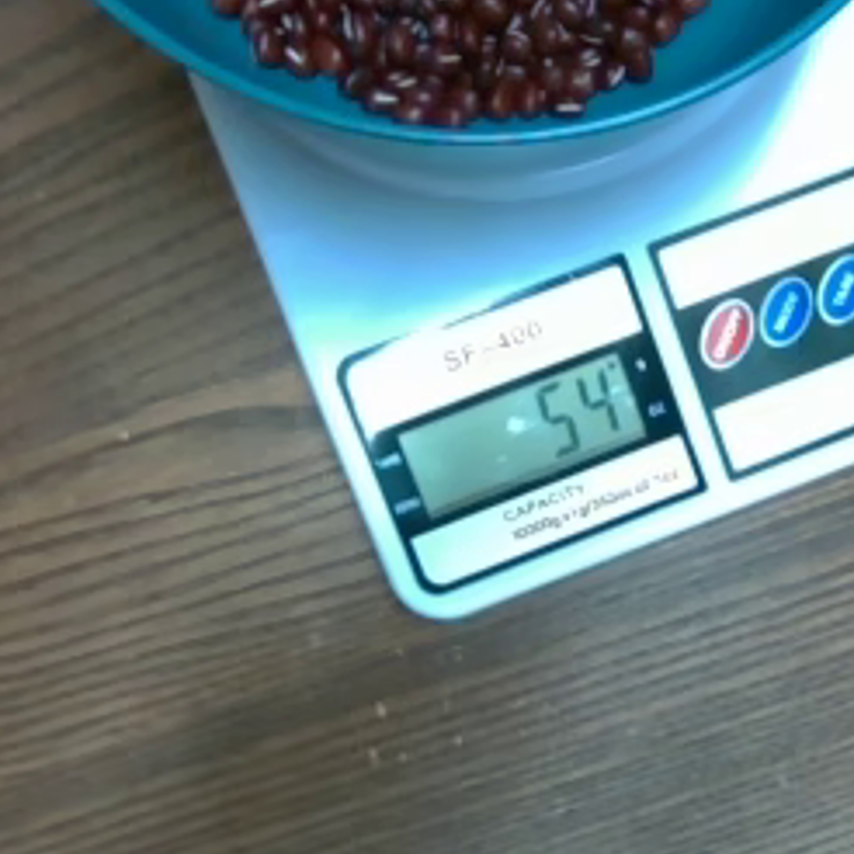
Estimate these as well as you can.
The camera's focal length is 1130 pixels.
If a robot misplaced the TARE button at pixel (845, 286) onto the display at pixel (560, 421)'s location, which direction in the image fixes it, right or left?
right

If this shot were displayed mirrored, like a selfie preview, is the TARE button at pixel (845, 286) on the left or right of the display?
left

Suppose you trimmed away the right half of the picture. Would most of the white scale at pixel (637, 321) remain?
no

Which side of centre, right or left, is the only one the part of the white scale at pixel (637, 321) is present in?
right

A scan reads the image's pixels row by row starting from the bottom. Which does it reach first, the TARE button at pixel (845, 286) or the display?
the display

